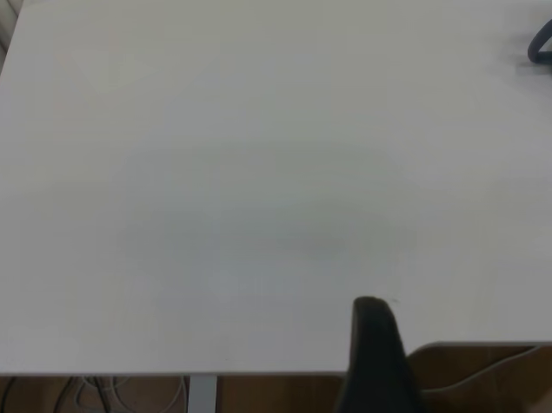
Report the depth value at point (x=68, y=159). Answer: Approximately 0.543m.
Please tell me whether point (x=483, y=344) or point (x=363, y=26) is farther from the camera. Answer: Point (x=363, y=26) is farther.
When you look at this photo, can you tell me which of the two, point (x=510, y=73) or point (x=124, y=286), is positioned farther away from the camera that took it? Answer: Looks like point (x=510, y=73).
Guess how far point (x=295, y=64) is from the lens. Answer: 0.587m or so.
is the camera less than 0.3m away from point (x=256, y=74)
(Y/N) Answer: N
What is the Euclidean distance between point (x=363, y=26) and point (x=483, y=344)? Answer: roughly 0.365m
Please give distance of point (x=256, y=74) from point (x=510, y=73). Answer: Somewhere around 0.270m.
